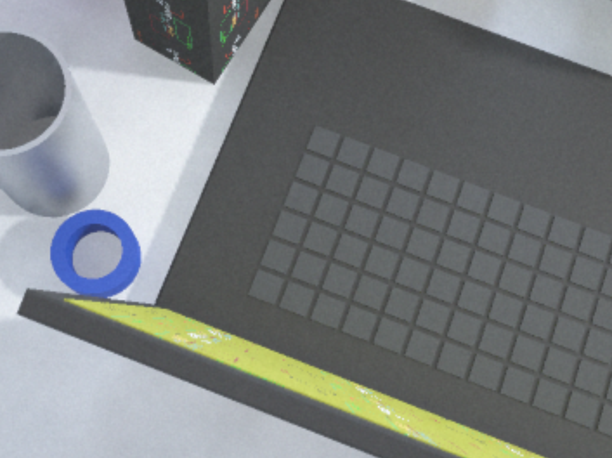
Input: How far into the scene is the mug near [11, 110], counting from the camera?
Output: That's 0.436 metres.
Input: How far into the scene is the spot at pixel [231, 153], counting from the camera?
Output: That's 0.459 metres.
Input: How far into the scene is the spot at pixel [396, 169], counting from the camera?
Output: That's 0.465 metres.
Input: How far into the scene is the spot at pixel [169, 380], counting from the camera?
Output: That's 0.435 metres.
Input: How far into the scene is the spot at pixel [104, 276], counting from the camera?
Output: That's 0.428 metres.
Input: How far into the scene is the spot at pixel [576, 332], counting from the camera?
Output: That's 0.448 metres.
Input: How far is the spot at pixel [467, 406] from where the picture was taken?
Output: Roughly 0.434 metres.
